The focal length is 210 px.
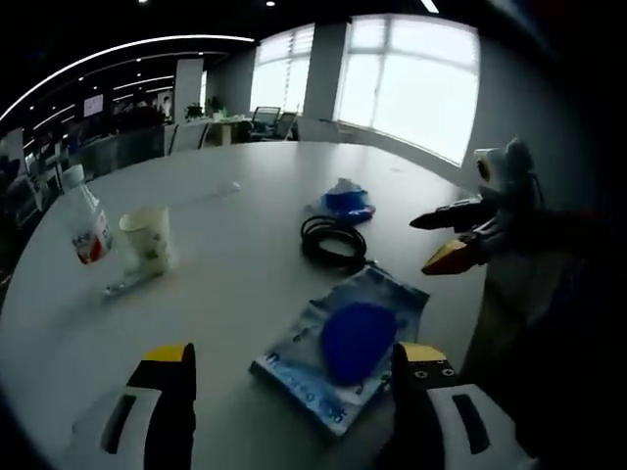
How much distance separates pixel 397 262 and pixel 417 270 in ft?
0.136

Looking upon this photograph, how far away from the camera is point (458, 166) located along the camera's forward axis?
1533 millimetres

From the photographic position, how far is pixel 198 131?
1076 mm

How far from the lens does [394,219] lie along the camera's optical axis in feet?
1.516

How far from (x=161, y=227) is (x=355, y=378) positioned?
276mm

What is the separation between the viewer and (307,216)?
0.412 m

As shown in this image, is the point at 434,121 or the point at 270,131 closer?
the point at 434,121

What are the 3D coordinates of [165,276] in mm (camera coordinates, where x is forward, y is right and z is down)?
(243, -194, 40)

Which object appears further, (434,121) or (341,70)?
(341,70)

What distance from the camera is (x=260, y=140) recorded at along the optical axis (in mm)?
2495

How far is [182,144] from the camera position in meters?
0.962

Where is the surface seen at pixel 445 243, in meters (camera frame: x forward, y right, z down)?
(0.416, 0.340, -0.012)

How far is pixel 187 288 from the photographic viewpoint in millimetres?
236

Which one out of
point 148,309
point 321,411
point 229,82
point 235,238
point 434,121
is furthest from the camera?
point 229,82

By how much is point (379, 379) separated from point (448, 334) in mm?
138

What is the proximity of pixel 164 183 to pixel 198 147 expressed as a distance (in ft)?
3.112

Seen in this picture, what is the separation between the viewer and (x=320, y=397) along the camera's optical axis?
14.4 cm

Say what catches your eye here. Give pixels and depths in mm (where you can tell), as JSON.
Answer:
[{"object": "table", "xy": [225, 284], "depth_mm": 253}, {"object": "bottle", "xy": [84, 220]}, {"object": "blue tissue pack", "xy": [344, 203], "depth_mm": 421}, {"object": "paper cup", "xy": [146, 239], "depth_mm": 200}, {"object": "coiled black cable", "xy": [332, 240]}, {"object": "clear bag", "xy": [342, 343]}]
